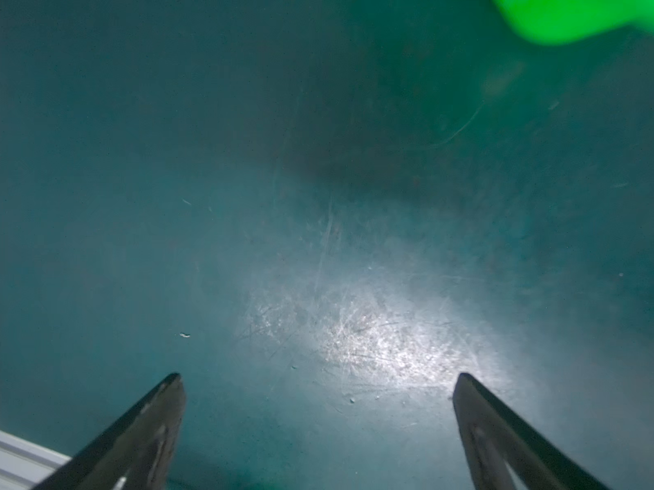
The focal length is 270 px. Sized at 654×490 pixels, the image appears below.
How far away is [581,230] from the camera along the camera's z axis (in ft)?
0.566

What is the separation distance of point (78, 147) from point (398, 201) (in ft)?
0.759

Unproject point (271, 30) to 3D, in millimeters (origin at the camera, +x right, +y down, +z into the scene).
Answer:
(-35, -124, 166)

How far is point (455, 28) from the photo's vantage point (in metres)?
0.156

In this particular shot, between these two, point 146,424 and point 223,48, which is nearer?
point 146,424

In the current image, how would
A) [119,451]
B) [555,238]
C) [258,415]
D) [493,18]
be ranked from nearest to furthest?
[119,451], [493,18], [555,238], [258,415]

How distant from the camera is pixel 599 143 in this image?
6.38 inches

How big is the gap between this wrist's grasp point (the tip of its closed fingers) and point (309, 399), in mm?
134

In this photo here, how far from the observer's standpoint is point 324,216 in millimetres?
186

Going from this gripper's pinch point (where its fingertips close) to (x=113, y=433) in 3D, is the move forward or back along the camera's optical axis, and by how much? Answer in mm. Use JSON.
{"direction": "back", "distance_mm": 26}

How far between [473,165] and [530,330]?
4.31 inches

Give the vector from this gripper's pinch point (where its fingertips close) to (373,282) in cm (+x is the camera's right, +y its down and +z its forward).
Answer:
(3.6, -2.5, 9.6)

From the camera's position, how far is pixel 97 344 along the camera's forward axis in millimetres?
224

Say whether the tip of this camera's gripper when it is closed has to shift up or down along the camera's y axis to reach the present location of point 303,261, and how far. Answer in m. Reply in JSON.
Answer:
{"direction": "up", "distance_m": 0.038}

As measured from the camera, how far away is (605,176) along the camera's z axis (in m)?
0.165

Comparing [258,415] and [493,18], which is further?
[258,415]

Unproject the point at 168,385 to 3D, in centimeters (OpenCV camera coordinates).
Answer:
(-5.1, 4.2, 8.8)

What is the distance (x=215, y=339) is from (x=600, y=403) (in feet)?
0.891

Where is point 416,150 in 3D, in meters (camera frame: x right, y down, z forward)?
(0.055, -0.055, 0.172)

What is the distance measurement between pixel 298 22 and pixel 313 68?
0.087 ft

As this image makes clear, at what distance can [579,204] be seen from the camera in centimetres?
17.0

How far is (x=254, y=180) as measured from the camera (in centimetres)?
18.6

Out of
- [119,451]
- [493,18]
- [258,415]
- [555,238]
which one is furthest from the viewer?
[258,415]

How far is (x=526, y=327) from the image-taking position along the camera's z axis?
18.7 cm

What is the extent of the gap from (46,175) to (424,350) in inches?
12.01

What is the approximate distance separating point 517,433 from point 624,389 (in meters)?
0.193

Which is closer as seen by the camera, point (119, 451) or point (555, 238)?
point (119, 451)
